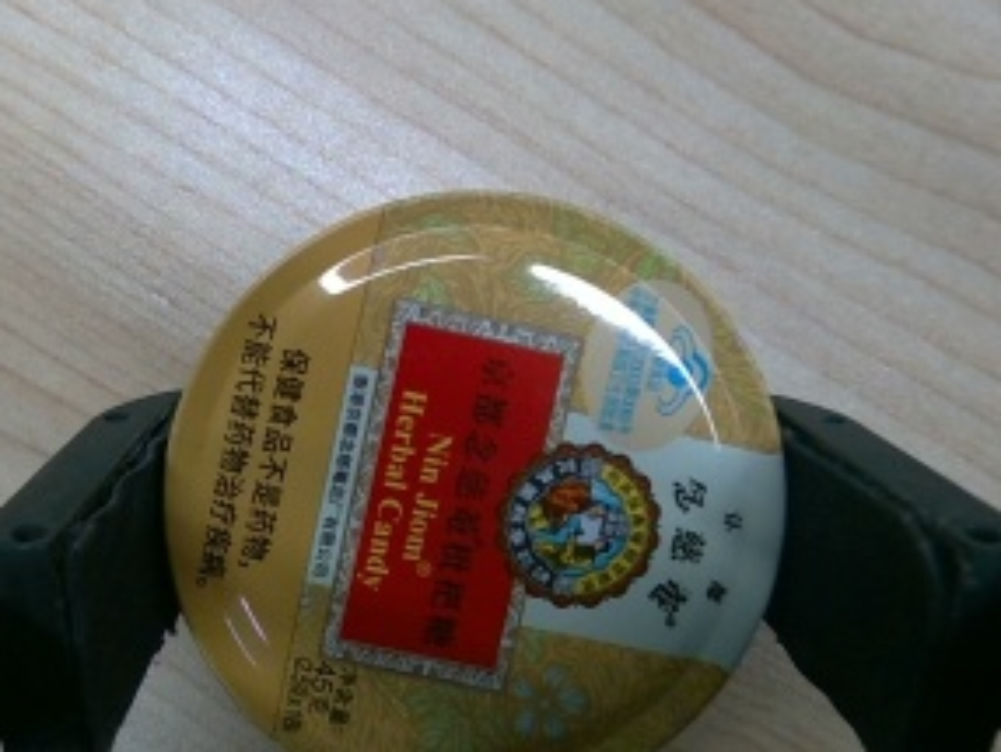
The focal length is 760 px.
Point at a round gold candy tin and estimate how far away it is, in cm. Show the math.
Pixel: (477, 477)
Edge pixels: (169, 498), (782, 498)
Size in pixels = 782 - 169 = 613 px
Real size ≈ 6.3 cm
Distance from the camera = focal length * real size / size in pixels = 760 * 6.3 / 613 = 7.8 cm
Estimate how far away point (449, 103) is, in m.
0.107
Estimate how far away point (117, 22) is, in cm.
10.5
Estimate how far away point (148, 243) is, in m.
0.107
